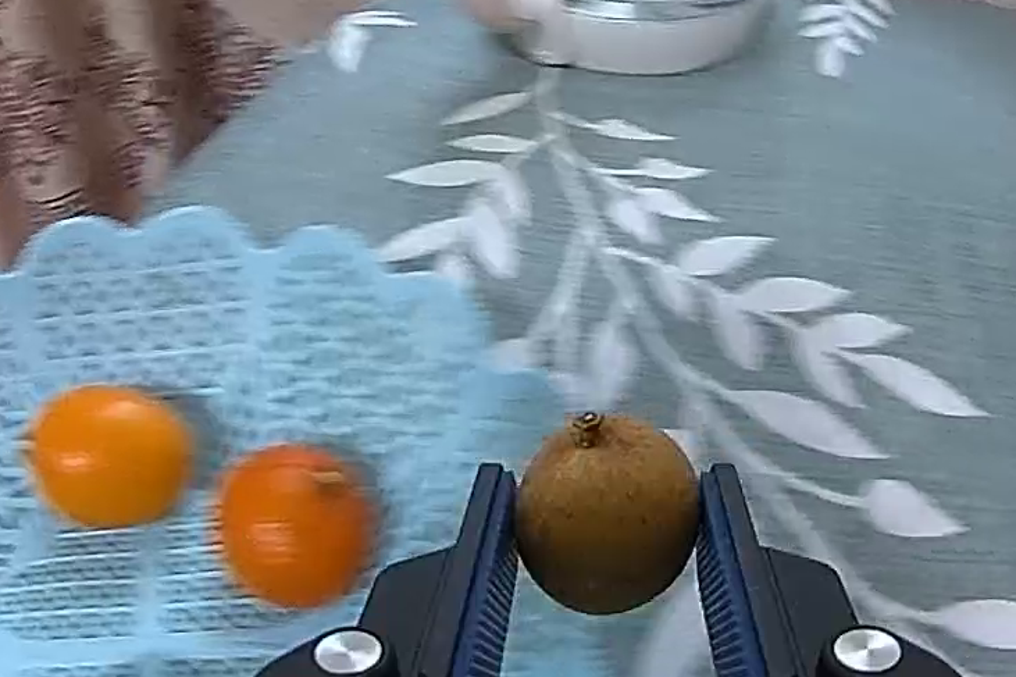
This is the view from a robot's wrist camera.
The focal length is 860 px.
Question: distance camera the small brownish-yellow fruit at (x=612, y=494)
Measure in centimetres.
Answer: 10.9 centimetres

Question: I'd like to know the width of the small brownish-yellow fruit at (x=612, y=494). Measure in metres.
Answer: 0.025 metres

